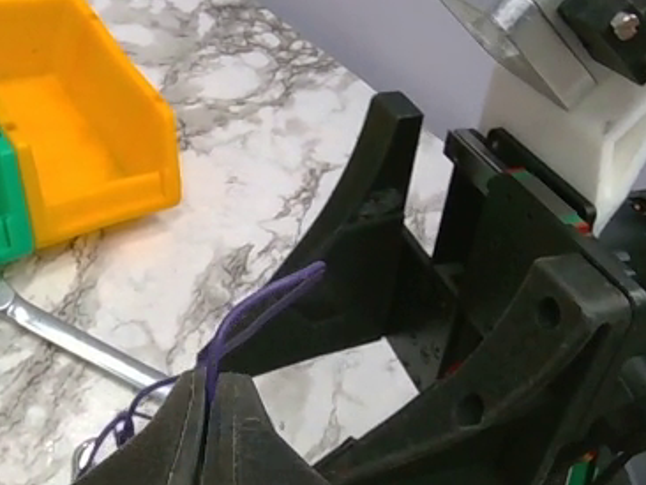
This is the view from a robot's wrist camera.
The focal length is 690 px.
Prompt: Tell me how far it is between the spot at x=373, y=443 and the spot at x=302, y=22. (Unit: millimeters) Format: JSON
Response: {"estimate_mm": 677}

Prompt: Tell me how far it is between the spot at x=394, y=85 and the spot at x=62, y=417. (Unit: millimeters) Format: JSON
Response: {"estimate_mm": 535}

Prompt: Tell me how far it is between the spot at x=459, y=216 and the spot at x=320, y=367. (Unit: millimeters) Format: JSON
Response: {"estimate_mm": 293}

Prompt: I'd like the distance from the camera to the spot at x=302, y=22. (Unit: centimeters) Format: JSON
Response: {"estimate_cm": 79.5}

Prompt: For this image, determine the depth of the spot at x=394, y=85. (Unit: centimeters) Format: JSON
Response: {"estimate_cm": 79.2}

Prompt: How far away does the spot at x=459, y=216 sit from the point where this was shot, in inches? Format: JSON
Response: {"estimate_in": 9.6}

